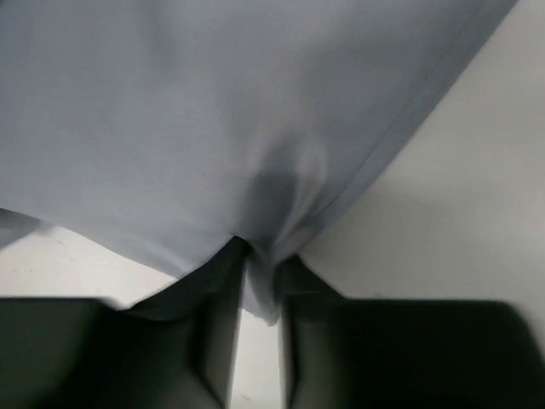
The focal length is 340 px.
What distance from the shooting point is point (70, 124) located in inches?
8.84

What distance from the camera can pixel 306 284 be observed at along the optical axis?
3.66 inches

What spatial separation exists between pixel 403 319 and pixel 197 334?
0.04 meters

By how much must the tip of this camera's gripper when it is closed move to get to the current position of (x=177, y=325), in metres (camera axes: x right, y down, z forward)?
(-0.007, -0.001, -0.105)

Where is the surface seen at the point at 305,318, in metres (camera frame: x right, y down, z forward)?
(0.004, 0.013, 0.039)

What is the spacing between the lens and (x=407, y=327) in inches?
1.26

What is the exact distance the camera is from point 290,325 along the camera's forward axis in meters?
0.04

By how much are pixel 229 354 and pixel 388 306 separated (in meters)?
0.07

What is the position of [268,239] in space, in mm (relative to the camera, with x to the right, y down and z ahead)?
(-3, 19, 201)

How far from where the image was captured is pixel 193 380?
6.4 cm

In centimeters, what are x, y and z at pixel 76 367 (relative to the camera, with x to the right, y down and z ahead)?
(-1.8, 1.4, 2.9)

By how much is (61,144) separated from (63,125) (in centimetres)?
1.3

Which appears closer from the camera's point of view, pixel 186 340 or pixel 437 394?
pixel 437 394

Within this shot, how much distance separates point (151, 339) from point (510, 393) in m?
0.04

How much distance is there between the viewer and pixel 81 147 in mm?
226

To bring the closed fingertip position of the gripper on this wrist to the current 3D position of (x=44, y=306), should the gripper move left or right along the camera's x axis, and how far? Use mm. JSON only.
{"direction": "left", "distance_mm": 17}

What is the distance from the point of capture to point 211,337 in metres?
0.07

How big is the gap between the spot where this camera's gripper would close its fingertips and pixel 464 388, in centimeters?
12.3

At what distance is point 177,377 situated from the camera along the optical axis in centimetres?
5.6

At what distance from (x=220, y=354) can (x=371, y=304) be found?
0.183ft

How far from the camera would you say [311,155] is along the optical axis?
0.18 meters
